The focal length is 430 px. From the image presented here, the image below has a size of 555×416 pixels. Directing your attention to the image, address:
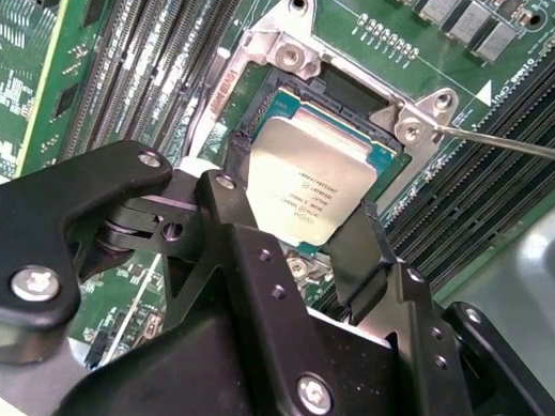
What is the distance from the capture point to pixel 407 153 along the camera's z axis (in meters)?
0.148

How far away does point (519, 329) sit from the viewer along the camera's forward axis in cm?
15.2

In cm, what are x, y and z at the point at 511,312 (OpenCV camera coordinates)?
(8.7, 3.9, 15.8)

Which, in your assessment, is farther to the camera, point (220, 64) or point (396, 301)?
point (220, 64)

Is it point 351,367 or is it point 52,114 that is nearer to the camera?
point 351,367

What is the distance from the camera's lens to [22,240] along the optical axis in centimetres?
6.7

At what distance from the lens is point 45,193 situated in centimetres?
7.9

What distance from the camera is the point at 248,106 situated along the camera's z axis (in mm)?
141

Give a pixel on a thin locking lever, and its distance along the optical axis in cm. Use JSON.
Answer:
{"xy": [523, 150], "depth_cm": 10.6}

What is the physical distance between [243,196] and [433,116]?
0.238 ft

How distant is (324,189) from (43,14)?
0.106 metres

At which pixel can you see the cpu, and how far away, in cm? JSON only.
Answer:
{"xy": [310, 187], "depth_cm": 14.9}

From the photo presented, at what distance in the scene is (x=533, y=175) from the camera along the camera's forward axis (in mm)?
151

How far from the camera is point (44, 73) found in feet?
0.344

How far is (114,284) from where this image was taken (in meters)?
0.191

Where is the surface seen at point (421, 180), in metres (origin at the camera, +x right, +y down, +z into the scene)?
(0.052, -0.010, 0.155)

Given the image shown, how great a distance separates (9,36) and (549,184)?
18.9cm

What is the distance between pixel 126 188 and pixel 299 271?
9.6 centimetres

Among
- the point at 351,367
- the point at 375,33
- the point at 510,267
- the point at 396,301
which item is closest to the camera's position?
the point at 351,367
